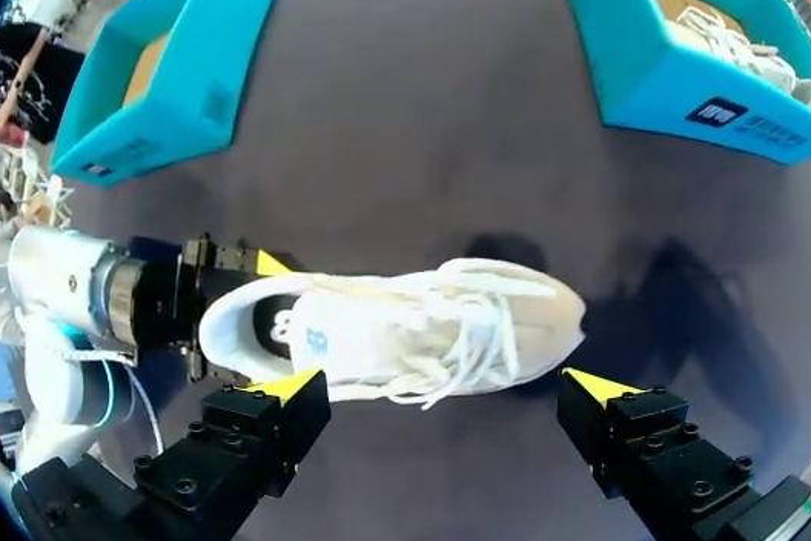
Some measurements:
The sneaker is roughly 7.9 cm across.
The estimated depth of the sneaker from the camera is 19.4 cm.
